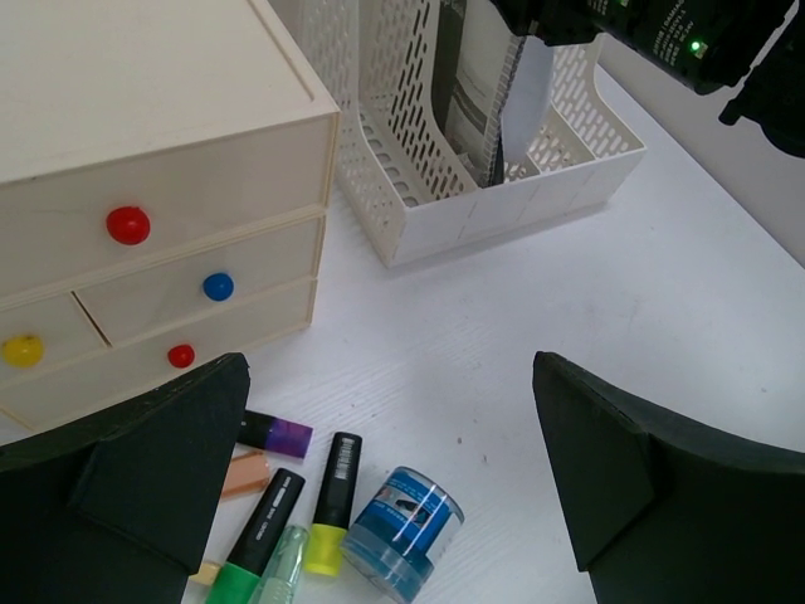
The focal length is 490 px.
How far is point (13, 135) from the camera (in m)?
0.20
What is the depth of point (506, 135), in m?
0.43
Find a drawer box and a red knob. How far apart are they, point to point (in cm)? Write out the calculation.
Drawer box: at (57, 320), depth ~ 27.4 cm
Red knob: at (127, 223), depth ~ 23.4 cm
Gap in the image plane ~ 7.9 cm
Depth gap = 27.4 - 23.4 = 4.0 cm
Total distance = sqrt(gap in the image plane**2 + depth gap**2) = sqrt(7.9**2 + 4.0**2) = 8.9 cm
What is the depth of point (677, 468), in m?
0.07
